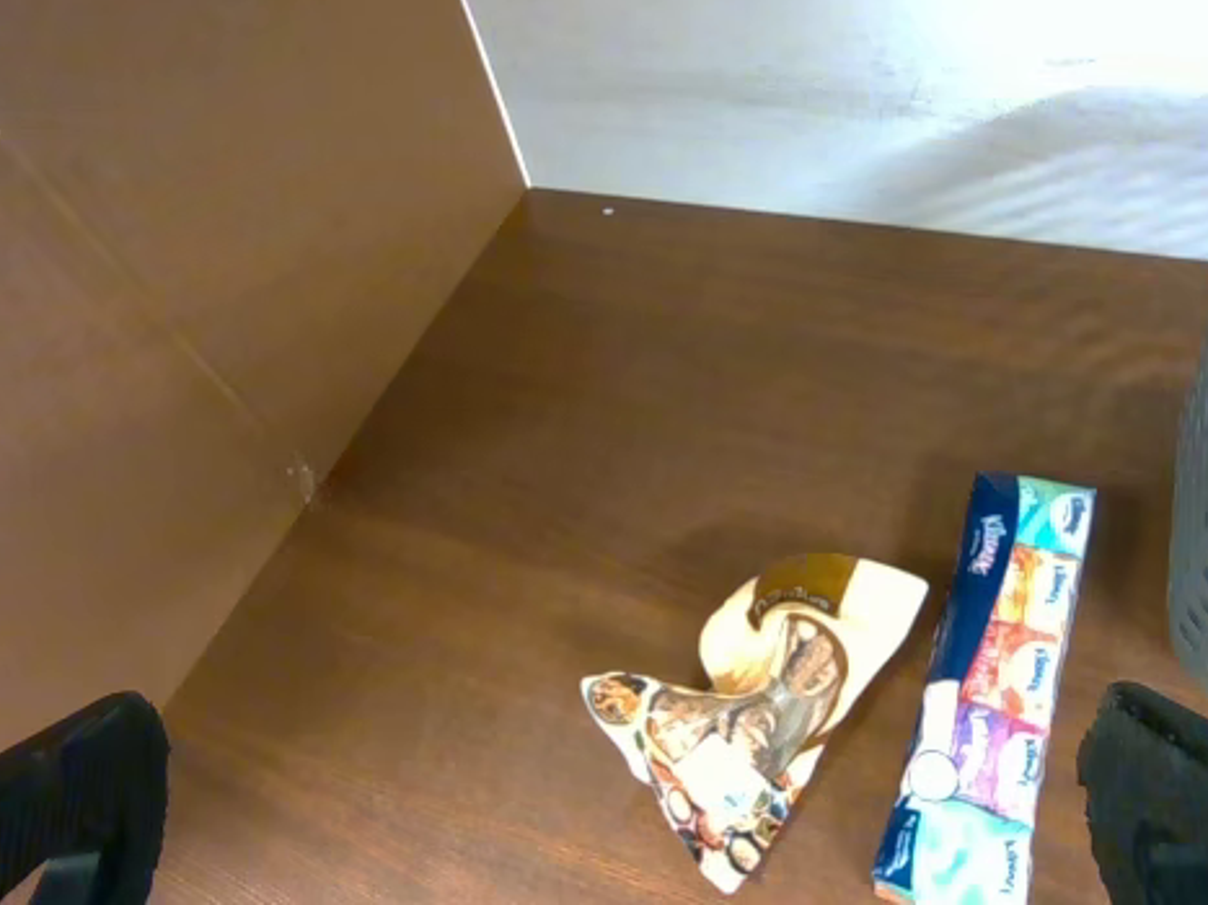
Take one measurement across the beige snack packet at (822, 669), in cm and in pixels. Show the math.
Real size ≈ 19.7 cm
Edge pixels: (653, 789), (919, 601)
Size in pixels = √((919 − 653)² + (789 − 601)²) = 326 px
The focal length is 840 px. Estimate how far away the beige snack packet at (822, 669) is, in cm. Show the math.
Depth = focal length × real size / size in pixels = 840 × 19.7 / 326 = 50.8 cm
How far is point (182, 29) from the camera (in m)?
0.536
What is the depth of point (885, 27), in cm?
64.4
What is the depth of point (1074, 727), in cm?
50.1
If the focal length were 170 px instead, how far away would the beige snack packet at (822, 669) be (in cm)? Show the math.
Depth = focal length × real size / size in pixels = 170 × 19.7 / 326 = 10.3 cm
